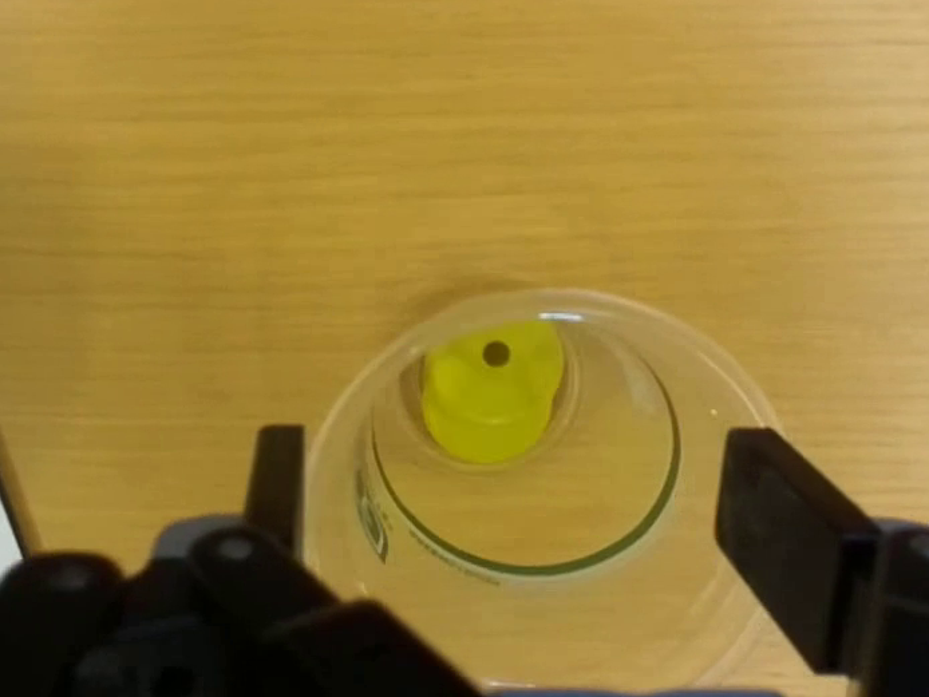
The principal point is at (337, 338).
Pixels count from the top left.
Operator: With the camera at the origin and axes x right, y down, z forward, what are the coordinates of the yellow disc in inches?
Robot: (1.7, 0.4, 11.0)
